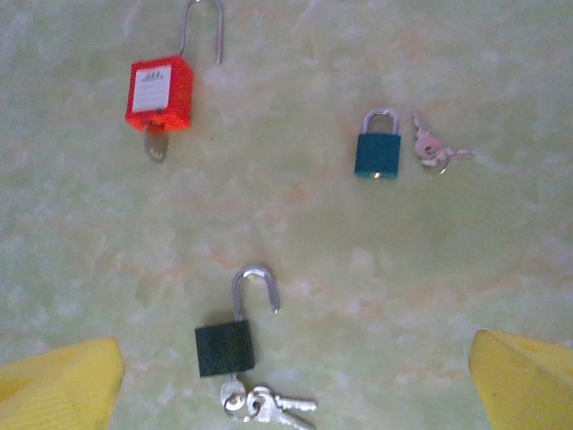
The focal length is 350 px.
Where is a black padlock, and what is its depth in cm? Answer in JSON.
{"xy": [226, 351], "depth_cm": 19.8}
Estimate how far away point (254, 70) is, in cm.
24.1
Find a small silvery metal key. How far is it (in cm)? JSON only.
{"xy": [434, 154], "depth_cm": 20.0}
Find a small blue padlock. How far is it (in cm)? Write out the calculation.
Location: (379, 148)
Opposite edges: (358, 141), (399, 145)
Span in pixels = √((399 - 358)² + (145 - 141)²) = 41 px
Physical span ≈ 2.3 cm
Depth = focal length × physical span / span in pixels = 350 × 2.3 / 41 = 19.6 cm
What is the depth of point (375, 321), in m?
0.193
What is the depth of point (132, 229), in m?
0.241
